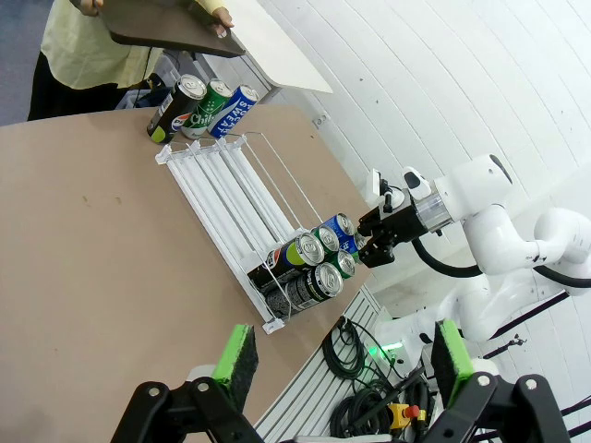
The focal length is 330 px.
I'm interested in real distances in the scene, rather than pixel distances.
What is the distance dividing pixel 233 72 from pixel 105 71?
1858 mm

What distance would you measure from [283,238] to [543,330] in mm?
2048

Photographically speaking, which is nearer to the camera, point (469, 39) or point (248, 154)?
point (248, 154)

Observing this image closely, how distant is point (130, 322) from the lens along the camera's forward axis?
1.310 feet

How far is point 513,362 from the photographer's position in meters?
1.844

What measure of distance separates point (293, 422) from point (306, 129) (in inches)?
34.34

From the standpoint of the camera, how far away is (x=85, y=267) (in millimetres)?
386

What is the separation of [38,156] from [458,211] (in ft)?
2.236

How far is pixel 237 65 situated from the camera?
2.336 metres

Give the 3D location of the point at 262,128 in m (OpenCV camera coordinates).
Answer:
(-0.087, -0.265, 0.882)

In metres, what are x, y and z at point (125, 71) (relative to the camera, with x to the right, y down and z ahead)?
(-0.447, -0.407, 0.738)

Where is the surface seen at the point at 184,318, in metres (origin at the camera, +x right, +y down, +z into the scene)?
(-0.163, 0.136, 0.462)

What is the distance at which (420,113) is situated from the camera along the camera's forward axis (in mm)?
1847

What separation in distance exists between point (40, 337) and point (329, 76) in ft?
7.062

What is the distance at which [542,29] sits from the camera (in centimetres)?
131.4

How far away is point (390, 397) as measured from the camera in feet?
2.788

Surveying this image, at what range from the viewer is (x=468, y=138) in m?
1.741

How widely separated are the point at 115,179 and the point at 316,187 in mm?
574

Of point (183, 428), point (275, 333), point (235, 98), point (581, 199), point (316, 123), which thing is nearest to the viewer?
point (183, 428)

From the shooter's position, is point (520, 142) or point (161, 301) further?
point (520, 142)

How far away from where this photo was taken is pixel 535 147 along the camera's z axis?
1.551 m

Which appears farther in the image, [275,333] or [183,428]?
[275,333]

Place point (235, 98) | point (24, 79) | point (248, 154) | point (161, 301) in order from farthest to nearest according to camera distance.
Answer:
1. point (24, 79)
2. point (248, 154)
3. point (235, 98)
4. point (161, 301)
